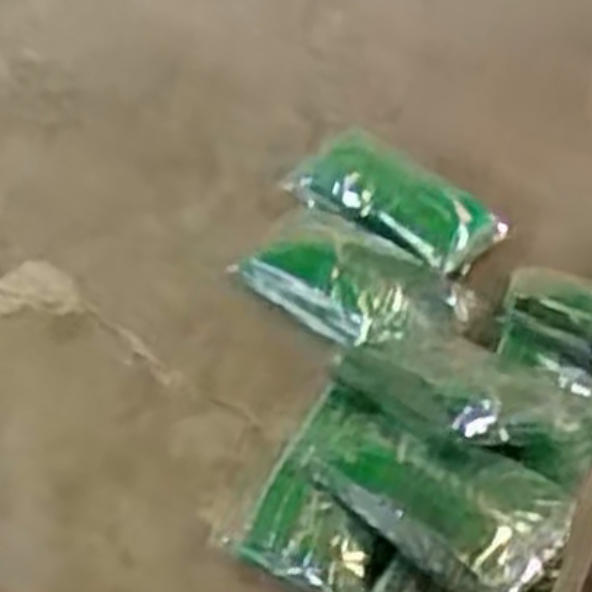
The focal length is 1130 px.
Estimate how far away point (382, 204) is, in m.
1.516
